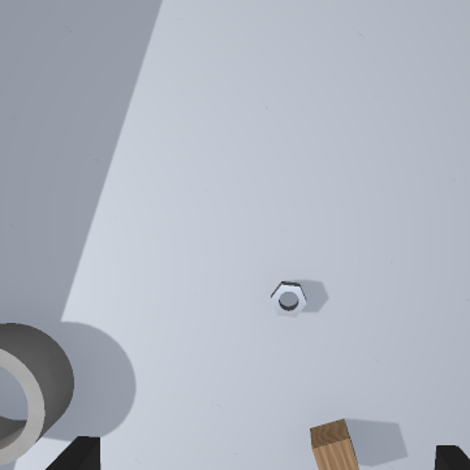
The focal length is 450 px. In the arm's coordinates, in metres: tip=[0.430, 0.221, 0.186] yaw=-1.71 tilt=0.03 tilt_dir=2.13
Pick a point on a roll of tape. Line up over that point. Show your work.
Roll of tape: pixel (35, 374)
Going straight down, the gripper lands at: (279, 287)
Error right in the image ≈ -0.183 m
Error up in the image ≈ -0.065 m
Image right, in the arm's axes = (cos(yaw), sin(yaw)) = (cos(-1.71), sin(-1.71)) = (-0.139, -0.990)
Image up, in the arm's axes = (-sin(yaw), cos(yaw)) = (0.990, -0.139)
Move = error right * image right + error up * image up = -0.183 * (-0.139, -0.990) + (-0.065) * (0.990, -0.139) = (-0.039, 0.190) m
New position = tip + move = (0.430, 0.221) + (-0.039, 0.190) = (0.391, 0.411) m
Distance to move = sqrt((-0.039)^2 + 0.190^2) = 0.194 m
Already lined up (within 0.02 m)? 0.194 >= 0.02, so no
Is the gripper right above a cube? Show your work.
Cube: pixel (333, 451)
Going straight down, the gripper lands at: (279, 287)
Error right in the image ≈ 0.047 m
Error up in the image ≈ -0.129 m
Image right, in the arm's axes = (cos(yaw), sin(yaw)) = (cos(-1.71), sin(-1.71)) = (-0.139, -0.990)
Image up, in the arm's axes = (-sin(yaw), cos(yaw)) = (0.990, -0.139)
Move = error right * image right + error up * image up = 0.047 * (-0.139, -0.990) + (-0.129) * (0.990, -0.139) = (-0.134, -0.029) m
New position = tip + move = (0.430, 0.221) + (-0.134, -0.029) = (0.296, 0.192) m
Distance to move = sqrt((-0.134)^2 + (-0.029)^2) = 0.137 m
Lined up (within 0.02 m)? 0.137 >= 0.02, so no
